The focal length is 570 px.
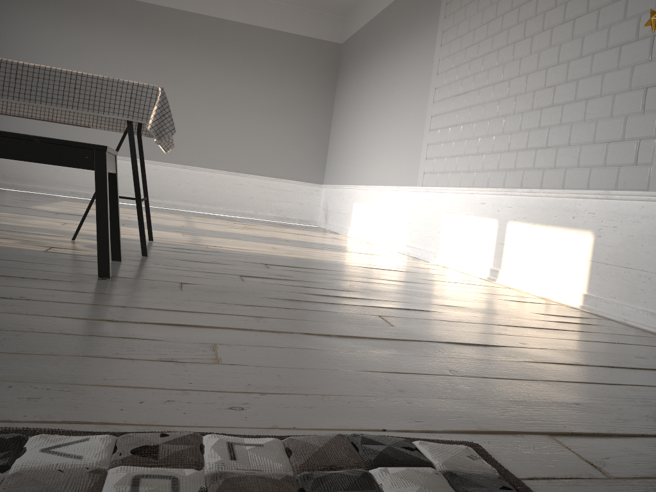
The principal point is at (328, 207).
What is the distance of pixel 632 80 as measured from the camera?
2.67m

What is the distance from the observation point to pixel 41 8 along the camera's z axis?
7.05 m

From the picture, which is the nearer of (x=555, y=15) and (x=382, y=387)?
(x=382, y=387)

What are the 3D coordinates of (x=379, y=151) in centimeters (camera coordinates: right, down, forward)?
(55, -59, 601)

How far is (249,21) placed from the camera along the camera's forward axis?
772 cm

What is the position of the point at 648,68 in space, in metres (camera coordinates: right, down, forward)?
(1.47, -0.64, 2.59)

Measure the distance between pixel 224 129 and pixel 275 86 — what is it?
0.93 metres

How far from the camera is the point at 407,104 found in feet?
17.8

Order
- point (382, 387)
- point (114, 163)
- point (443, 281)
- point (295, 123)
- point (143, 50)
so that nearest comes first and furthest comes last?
point (382, 387) < point (114, 163) < point (443, 281) < point (143, 50) < point (295, 123)

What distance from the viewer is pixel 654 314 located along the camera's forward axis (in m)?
2.41

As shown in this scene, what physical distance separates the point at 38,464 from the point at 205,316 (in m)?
0.95

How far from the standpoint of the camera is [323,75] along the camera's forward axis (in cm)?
802

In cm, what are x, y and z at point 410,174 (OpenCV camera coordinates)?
(75, -30, 514)

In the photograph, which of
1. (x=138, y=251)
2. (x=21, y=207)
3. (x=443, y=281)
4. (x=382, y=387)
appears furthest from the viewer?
(x=21, y=207)

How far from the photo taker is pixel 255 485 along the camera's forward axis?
25.9 inches

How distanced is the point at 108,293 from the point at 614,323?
82.6 inches

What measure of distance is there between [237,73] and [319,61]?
1.17m

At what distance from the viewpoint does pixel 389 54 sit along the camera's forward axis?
608 cm

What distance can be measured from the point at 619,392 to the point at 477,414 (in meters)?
0.52

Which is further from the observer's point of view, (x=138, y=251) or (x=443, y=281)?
(x=443, y=281)

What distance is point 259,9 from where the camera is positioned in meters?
7.75

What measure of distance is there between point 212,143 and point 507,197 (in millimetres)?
4938

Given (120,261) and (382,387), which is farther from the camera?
(120,261)
